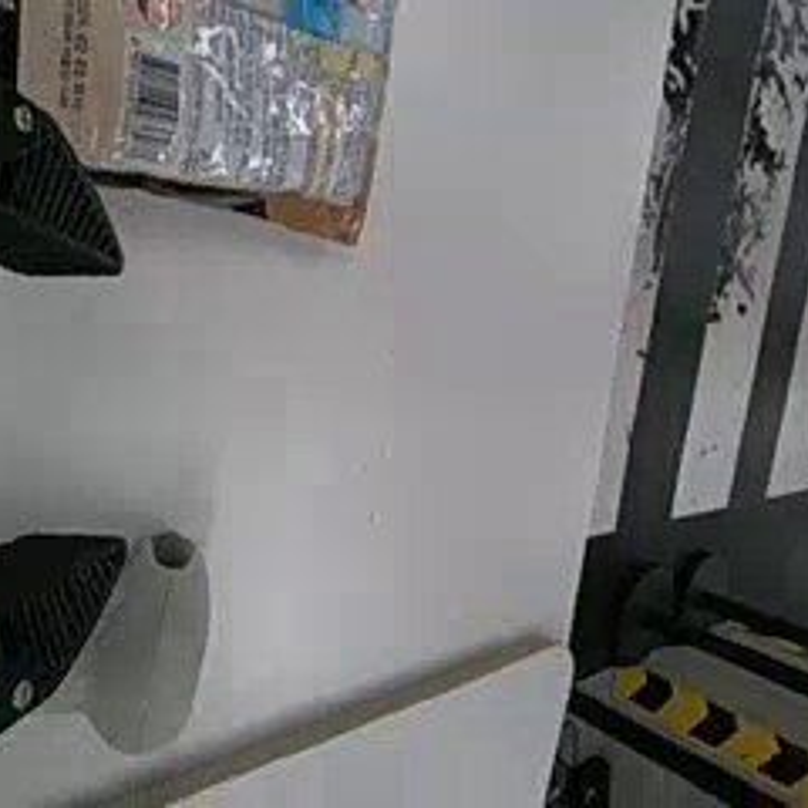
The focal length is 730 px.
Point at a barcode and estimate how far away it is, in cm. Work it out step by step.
Pixel: (156, 72)
Opposite edges: (154, 55), (154, 163)
Size in pixels = 163 − 55 = 108 px
True size ≈ 3.3 cm
Distance = focal length × true size / size in pixels = 730 × 3.3 / 108 = 22.3 cm
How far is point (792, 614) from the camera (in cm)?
321.3
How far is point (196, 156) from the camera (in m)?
0.250
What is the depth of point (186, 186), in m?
0.274
